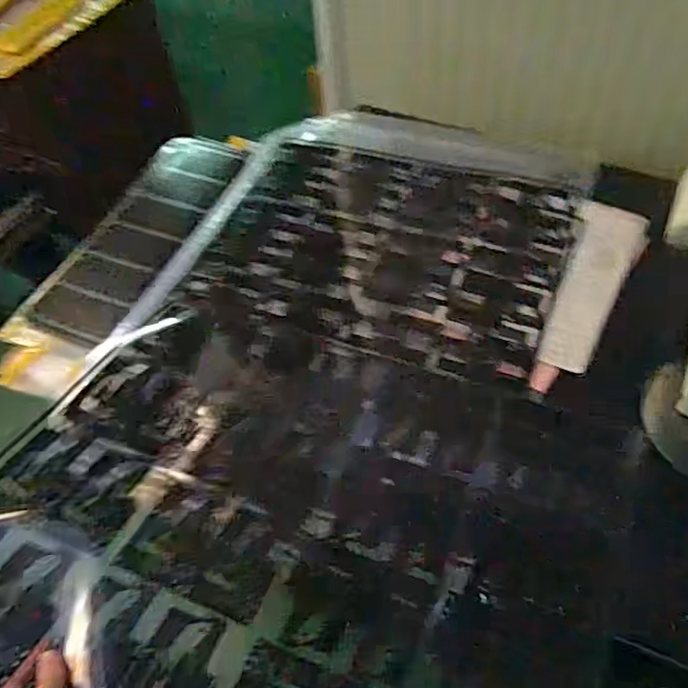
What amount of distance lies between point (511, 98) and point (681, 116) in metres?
0.295

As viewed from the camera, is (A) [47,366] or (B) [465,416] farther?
(A) [47,366]

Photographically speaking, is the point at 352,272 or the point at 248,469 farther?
the point at 352,272

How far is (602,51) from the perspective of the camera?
1067mm

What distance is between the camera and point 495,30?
1.121 meters

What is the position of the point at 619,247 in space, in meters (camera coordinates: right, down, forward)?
(0.396, -0.134, 0.875)

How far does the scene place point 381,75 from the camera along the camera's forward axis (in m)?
1.267

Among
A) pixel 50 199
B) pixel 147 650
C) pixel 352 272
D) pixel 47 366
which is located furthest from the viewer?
pixel 50 199

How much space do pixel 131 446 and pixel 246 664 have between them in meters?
0.282

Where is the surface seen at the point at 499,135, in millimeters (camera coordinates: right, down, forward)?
(301, -390, 1210)

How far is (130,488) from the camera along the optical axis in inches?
25.06

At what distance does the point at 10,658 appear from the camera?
0.489 m

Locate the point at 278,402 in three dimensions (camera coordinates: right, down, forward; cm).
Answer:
(-7.9, 7.6, 75.0)

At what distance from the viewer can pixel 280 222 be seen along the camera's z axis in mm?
964

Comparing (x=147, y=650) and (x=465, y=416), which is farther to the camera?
(x=465, y=416)

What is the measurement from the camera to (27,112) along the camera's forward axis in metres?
2.137

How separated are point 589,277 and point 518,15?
52.3 cm

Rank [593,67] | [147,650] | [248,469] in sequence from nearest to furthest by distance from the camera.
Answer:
[147,650] < [248,469] < [593,67]

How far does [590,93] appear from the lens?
110.6 centimetres

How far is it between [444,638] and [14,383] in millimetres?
953

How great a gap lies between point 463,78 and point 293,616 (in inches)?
40.22

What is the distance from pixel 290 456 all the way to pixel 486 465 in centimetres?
22.8

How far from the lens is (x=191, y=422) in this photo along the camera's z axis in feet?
2.382
